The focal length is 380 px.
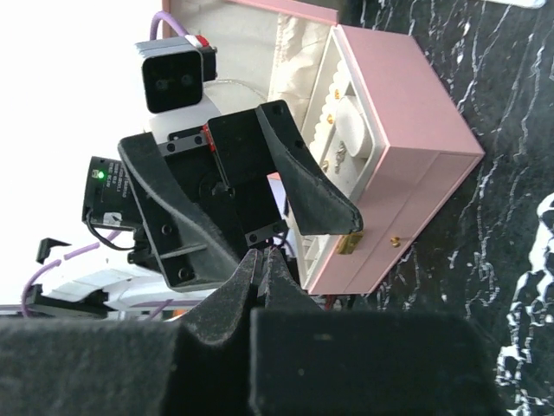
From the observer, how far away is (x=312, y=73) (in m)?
0.413

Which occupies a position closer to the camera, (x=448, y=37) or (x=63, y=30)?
(x=448, y=37)

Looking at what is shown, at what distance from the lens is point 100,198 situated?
29.4 cm

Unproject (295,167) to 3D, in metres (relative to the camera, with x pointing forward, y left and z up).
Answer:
(0.248, -0.012, 0.026)

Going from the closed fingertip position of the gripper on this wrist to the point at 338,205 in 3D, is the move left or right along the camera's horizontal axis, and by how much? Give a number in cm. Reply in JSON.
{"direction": "right", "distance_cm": 4.2}

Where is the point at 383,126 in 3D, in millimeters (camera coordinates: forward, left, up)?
(267, -76, 58)

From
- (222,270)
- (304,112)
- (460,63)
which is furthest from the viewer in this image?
(304,112)

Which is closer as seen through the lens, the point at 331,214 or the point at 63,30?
the point at 331,214

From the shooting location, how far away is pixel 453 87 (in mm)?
310

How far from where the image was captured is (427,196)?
0.996ft

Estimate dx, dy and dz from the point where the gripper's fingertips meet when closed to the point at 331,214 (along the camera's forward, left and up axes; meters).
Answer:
(0.081, -0.039, 0.015)

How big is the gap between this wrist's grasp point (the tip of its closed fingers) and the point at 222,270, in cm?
5.7

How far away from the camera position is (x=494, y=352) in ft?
0.837

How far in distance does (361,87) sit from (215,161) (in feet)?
0.425

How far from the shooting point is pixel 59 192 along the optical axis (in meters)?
0.770

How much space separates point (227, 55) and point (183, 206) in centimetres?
26.4

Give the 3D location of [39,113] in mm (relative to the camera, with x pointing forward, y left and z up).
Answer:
(694, 438, 175)

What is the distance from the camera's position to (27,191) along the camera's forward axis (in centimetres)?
75.9

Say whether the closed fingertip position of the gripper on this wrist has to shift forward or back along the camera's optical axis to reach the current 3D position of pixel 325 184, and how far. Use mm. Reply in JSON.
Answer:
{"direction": "forward", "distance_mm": 80}

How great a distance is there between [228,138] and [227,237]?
69mm

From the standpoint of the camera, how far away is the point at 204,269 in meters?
0.221

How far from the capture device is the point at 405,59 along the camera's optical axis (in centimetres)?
34.0

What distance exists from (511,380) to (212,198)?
0.762 feet

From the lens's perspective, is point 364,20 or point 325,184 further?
point 364,20

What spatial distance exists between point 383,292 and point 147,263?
0.258 m

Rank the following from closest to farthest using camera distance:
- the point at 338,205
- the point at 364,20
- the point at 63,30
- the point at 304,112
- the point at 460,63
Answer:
the point at 338,205
the point at 460,63
the point at 304,112
the point at 364,20
the point at 63,30

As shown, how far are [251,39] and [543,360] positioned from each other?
1.224ft
